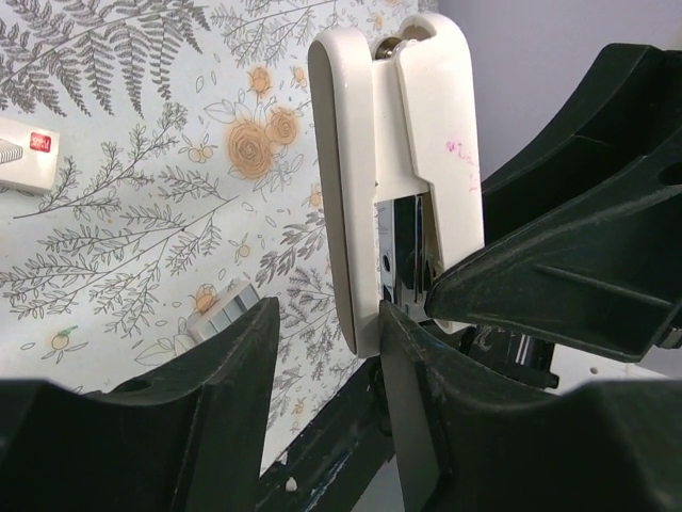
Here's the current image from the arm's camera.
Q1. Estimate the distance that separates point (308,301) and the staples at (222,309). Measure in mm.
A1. ~92 mm

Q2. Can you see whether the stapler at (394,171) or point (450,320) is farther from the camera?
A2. point (450,320)

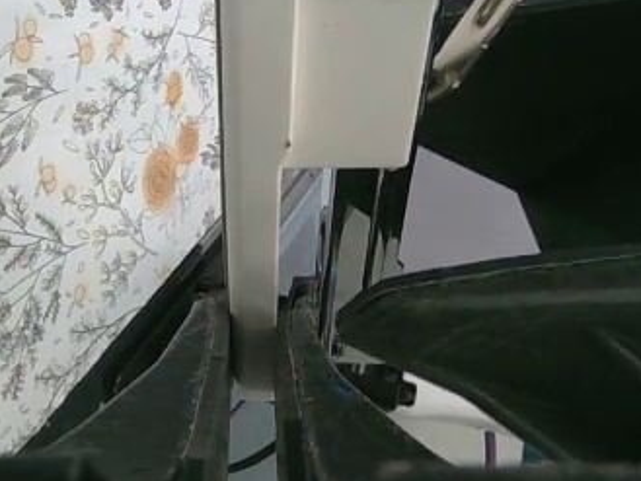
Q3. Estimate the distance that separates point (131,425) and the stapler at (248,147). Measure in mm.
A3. ~41 mm

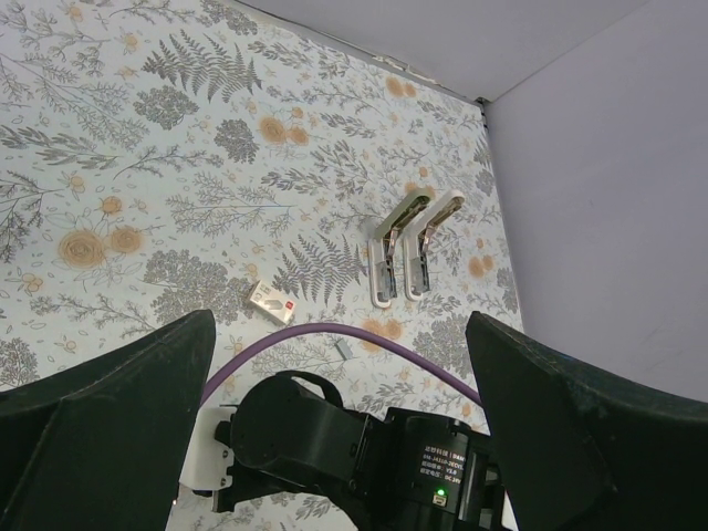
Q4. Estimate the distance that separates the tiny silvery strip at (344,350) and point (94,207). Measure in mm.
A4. ~333 mm

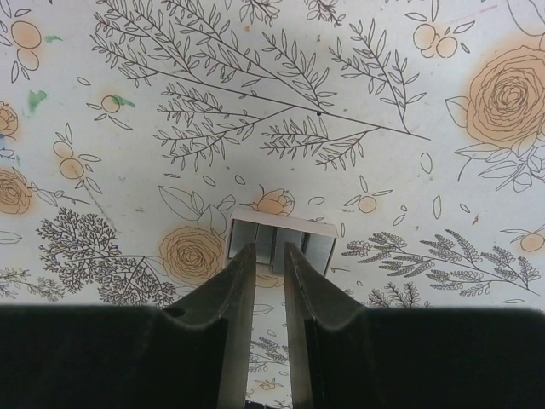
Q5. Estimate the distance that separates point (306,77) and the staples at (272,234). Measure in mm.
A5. ~76 mm

